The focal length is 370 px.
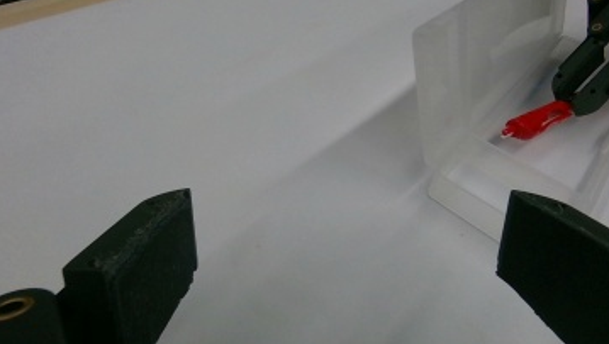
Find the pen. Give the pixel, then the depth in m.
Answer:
(538, 119), 0.226 m

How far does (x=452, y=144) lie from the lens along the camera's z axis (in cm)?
21.7

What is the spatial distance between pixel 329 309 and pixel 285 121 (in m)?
0.128

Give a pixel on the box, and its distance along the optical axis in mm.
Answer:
[484,90], 231 mm

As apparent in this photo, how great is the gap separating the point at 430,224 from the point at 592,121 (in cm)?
16.6

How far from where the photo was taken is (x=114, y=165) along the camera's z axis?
214mm

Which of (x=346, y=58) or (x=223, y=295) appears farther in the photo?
(x=346, y=58)

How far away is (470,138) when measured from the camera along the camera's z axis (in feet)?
0.781

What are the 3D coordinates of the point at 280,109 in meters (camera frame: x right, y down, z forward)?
(-0.016, -0.043, 0.252)

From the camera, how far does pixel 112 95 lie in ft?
0.837

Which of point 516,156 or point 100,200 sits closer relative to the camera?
point 100,200

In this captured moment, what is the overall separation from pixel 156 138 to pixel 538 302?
0.698 feet

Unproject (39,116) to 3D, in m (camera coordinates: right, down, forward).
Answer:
(-0.169, -0.036, 0.239)

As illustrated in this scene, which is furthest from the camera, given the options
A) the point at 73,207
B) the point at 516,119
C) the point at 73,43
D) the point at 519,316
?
the point at 73,43

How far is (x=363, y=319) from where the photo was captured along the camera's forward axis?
0.523 feet

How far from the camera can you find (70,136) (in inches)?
8.96

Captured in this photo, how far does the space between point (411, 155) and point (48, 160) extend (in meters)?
0.215

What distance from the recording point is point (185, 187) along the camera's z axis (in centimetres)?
20.5

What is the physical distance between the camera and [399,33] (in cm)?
32.9
